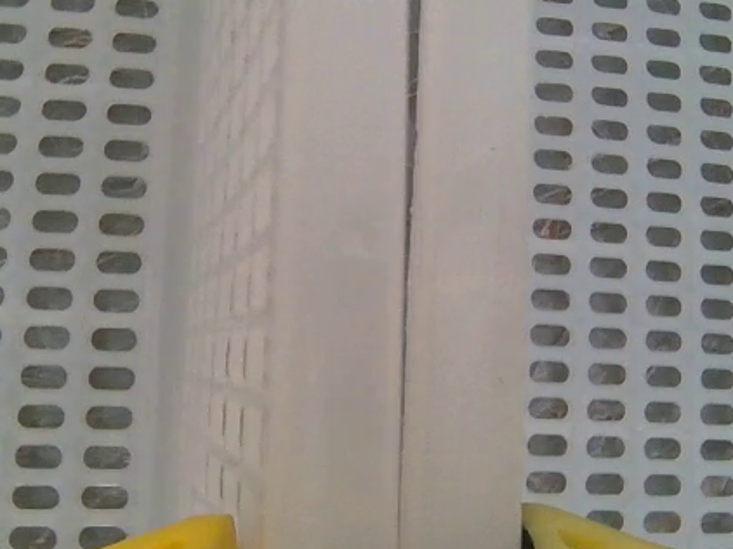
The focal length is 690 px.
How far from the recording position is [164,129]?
0.169 metres

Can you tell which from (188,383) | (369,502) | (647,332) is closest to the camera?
(369,502)

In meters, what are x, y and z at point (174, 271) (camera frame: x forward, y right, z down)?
(0.165, -0.046, -0.001)

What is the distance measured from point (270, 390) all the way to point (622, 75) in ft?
0.500

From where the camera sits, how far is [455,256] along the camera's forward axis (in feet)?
0.252

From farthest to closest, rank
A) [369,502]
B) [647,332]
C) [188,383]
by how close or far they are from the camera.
1. [647,332]
2. [188,383]
3. [369,502]

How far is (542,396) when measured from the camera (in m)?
0.175

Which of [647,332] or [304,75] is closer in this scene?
[304,75]

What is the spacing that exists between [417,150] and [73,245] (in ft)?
0.376

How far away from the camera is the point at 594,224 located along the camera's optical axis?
0.182 meters

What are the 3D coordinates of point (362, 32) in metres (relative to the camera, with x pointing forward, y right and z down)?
(0.078, 0.000, -0.027)

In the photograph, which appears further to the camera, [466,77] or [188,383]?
[188,383]

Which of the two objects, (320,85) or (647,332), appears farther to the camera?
(647,332)

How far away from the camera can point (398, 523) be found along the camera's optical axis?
0.074 metres

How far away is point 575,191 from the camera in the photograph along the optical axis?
0.595 feet

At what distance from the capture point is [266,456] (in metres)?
0.075

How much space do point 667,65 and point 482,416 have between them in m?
0.154

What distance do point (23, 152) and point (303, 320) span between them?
123 mm

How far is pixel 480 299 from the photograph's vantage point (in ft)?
0.252

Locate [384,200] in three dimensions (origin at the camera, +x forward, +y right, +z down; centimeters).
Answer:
(7.6, 0.2, -0.8)

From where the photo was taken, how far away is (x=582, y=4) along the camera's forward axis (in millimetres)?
189

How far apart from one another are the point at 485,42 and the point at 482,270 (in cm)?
2.7

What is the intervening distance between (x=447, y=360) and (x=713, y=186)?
0.472ft
